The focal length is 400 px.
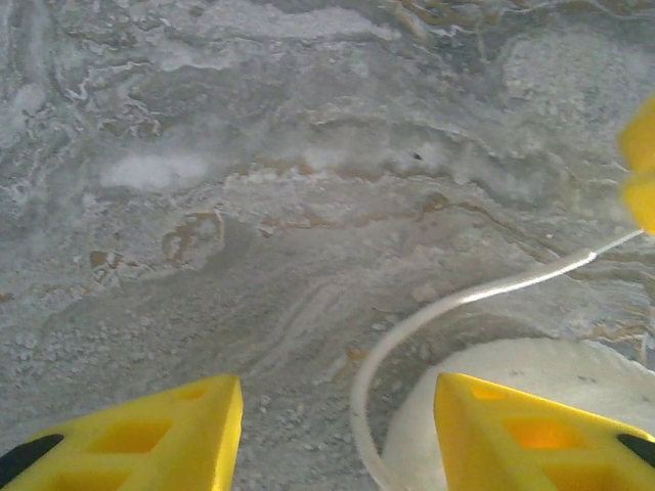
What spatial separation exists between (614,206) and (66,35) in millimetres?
214

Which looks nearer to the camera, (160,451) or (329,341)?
(160,451)

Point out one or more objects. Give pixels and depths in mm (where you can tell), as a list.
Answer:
- thin white lace (409, 325)
- table (256, 152): 139 mm
- sneaker (553, 363): 131 mm

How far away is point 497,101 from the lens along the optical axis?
15.8 centimetres

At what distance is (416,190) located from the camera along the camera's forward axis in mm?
150

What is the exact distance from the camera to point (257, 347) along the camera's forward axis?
13.6cm

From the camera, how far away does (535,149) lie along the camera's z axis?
6.29 inches

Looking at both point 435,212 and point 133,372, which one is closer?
point 133,372

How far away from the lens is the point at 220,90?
13.8 centimetres

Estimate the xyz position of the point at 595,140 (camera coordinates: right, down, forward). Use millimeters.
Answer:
(109, -44, 165)

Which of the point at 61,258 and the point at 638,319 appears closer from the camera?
the point at 61,258

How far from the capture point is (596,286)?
16.2 cm

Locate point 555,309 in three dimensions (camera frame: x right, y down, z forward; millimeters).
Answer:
(88, 25, 158)

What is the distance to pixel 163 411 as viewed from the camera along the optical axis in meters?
0.072

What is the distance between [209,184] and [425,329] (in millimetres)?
92

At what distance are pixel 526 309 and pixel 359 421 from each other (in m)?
0.077

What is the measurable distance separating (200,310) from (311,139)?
70mm

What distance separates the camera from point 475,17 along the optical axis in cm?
15.8
